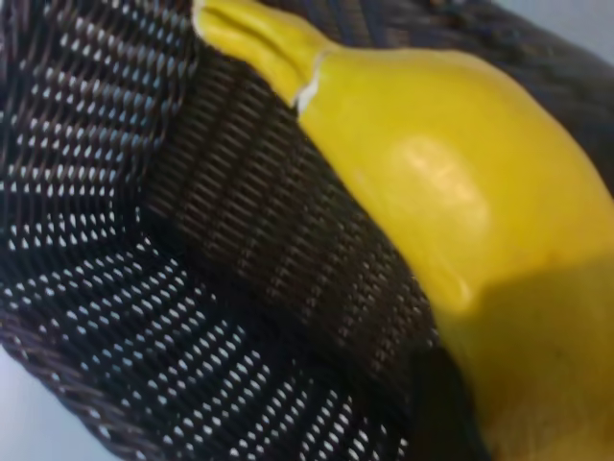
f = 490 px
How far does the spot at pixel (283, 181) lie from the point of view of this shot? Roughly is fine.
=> approx. 0.28 meters
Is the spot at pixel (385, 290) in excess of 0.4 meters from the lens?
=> nope
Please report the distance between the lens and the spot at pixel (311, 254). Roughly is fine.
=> approx. 0.28 meters
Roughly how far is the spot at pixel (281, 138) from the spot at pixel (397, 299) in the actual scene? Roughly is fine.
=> approx. 0.11 meters
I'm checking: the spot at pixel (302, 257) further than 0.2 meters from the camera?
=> yep
